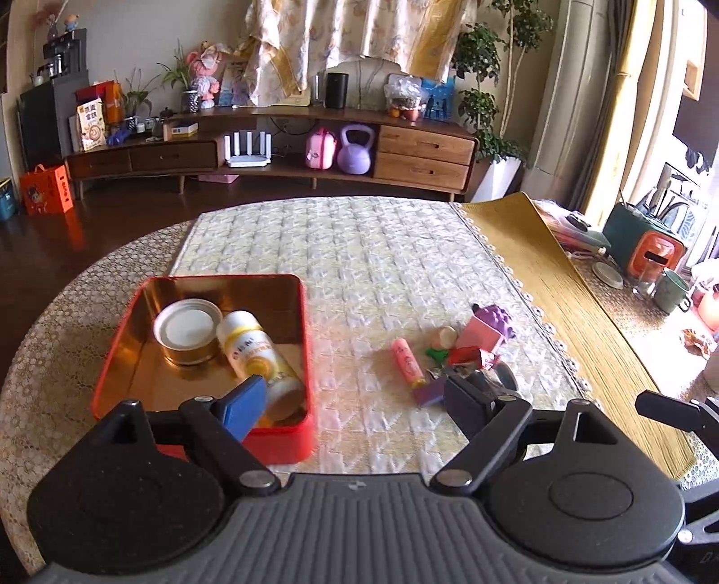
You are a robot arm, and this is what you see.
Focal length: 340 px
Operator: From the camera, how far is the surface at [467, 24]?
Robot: About 123 cm.
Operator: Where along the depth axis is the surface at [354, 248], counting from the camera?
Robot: About 52 cm.
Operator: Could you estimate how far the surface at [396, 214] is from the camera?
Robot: About 63 cm.
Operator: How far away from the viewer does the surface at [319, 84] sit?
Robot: About 159 cm.
